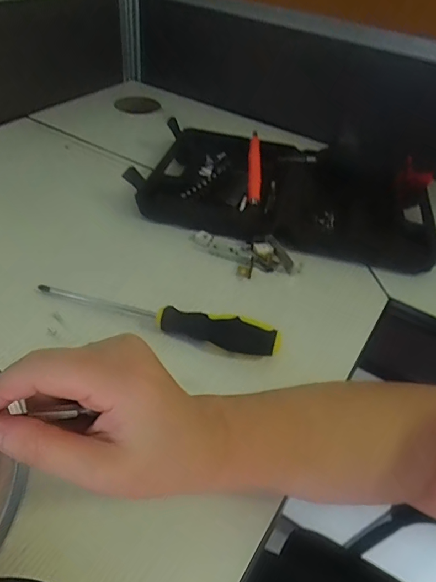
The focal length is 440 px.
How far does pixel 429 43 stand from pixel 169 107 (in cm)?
41.2

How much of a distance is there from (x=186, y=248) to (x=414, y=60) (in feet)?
1.242

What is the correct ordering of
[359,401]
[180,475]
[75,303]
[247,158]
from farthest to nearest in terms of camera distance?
[247,158]
[75,303]
[359,401]
[180,475]

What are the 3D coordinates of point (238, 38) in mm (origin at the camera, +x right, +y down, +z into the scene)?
(31, -390, 681)

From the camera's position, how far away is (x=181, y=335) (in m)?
0.380

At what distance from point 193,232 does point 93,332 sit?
165 millimetres

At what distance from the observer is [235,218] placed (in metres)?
0.501

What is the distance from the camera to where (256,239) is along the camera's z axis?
1.598 ft

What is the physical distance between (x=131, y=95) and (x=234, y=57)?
19.5cm

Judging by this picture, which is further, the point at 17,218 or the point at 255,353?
the point at 17,218

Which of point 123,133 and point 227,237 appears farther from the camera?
point 123,133

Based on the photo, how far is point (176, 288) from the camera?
0.462 m

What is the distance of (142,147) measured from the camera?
64.3cm

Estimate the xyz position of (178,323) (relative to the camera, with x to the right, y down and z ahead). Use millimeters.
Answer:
(-34, 28, 381)

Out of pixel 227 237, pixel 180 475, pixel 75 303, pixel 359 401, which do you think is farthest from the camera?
pixel 227 237

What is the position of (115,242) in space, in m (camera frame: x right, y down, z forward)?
(-0.118, -0.056, 0.503)

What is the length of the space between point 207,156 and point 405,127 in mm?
302

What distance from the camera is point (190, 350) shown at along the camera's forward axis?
0.377 metres

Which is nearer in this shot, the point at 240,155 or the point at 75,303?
the point at 75,303

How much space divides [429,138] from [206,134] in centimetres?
32.8

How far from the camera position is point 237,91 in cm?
77.4

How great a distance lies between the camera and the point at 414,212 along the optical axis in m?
0.572

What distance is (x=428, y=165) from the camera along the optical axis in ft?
2.301
